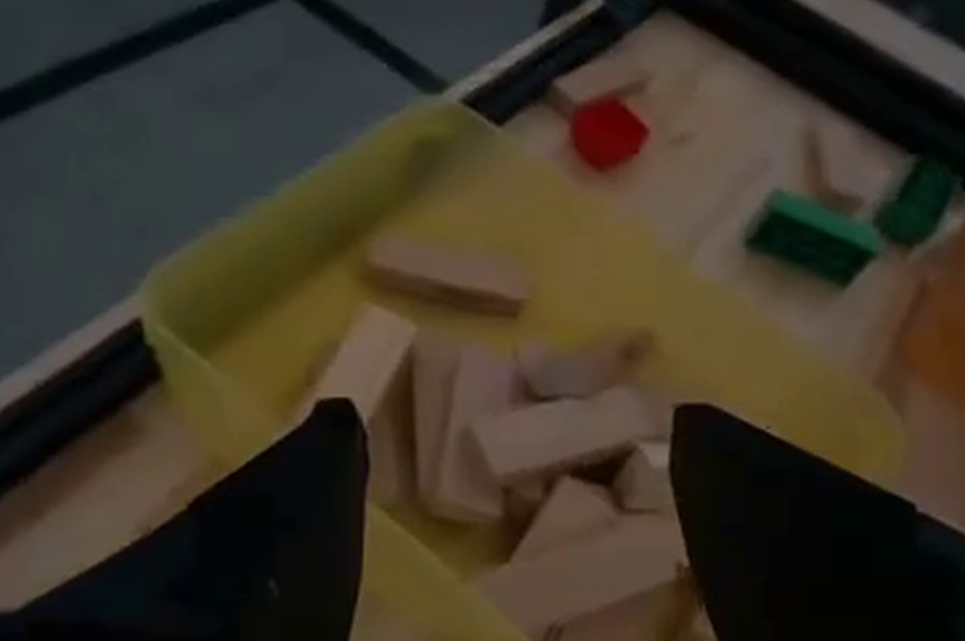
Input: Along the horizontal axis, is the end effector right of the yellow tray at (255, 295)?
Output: Yes
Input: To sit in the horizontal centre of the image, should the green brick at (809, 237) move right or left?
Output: left
